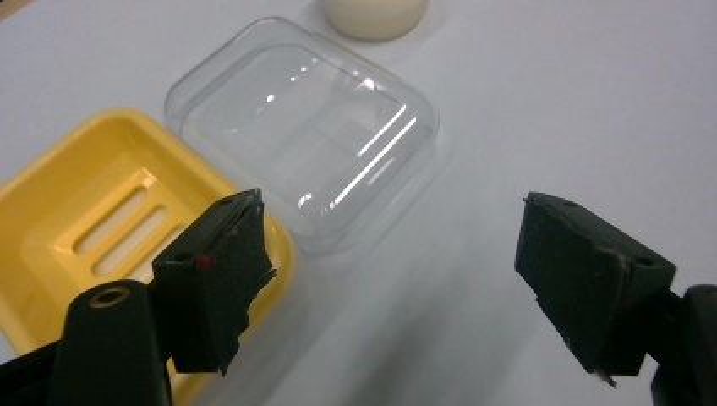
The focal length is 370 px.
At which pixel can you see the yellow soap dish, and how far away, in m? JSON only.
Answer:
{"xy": [93, 210], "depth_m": 0.183}

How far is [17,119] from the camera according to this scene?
0.235 meters

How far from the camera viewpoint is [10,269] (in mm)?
162

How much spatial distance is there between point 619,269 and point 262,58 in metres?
0.226

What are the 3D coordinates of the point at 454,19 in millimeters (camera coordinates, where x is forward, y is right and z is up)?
(230, 60, 116)

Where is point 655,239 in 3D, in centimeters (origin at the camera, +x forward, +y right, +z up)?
(15.7, 12.8, -1.6)

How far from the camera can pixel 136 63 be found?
0.246m

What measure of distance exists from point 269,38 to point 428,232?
16.9 centimetres

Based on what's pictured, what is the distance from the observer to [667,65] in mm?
197

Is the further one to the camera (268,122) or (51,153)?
(268,122)

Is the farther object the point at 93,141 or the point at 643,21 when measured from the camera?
the point at 643,21

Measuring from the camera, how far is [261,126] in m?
0.209

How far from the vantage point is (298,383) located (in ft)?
0.485

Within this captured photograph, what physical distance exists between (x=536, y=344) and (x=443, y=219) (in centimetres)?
6.4

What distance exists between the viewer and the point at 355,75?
0.716 ft

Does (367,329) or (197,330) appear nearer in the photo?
(197,330)

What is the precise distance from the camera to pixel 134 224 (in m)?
0.181

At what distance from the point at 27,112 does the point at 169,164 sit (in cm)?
14.5
